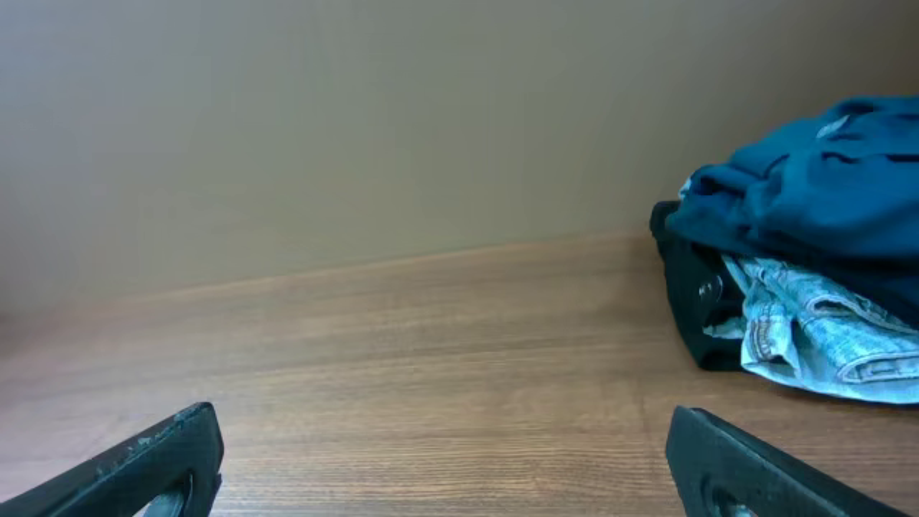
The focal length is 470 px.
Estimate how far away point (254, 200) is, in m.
0.640
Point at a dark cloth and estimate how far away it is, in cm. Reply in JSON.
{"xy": [704, 292], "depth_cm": 37.6}
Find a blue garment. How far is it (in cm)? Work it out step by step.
Pixel: (827, 345)
Edges: (807, 389), (833, 282)
Size in pixels = sqrt((833 - 807)^2 + (389 - 282)^2) = 110 px
True size: about 7.2 cm
Depth = focal length * true size / size in pixels = 470 * 7.2 / 110 = 30.8 cm
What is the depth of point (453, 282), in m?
0.560
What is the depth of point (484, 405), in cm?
36.4
